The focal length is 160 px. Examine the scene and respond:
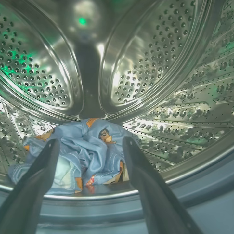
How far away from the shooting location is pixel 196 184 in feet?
0.479

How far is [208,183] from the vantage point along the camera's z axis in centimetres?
14.0

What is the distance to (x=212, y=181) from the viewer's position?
0.457 ft

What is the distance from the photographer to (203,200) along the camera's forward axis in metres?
0.136
